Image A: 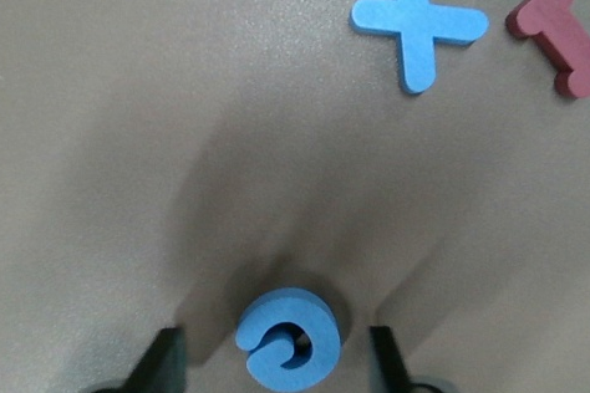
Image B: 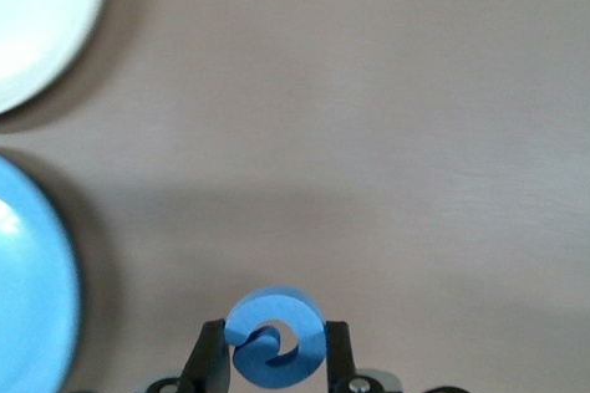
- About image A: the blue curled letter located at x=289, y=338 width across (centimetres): 3.0
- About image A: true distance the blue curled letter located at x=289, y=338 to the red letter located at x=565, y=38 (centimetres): 12.0
